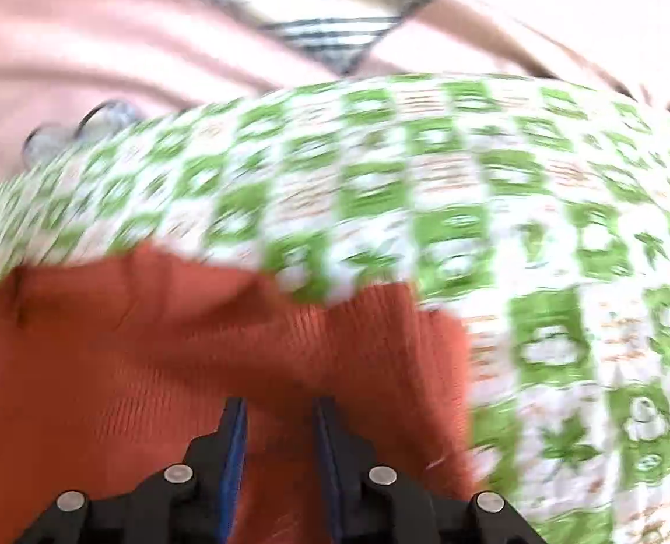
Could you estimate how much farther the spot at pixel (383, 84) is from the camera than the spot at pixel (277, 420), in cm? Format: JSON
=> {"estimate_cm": 13.3}
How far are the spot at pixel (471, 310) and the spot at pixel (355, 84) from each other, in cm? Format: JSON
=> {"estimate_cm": 20.9}
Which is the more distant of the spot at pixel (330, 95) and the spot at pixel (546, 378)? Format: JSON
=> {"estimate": "spot at pixel (330, 95)"}
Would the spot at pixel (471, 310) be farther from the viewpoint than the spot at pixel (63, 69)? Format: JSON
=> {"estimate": false}
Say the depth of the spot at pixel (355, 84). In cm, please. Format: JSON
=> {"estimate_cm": 26.2}
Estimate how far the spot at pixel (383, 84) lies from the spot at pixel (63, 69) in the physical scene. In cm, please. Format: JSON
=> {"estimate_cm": 30.6}
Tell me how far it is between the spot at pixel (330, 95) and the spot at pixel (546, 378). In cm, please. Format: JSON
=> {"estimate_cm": 24.2}
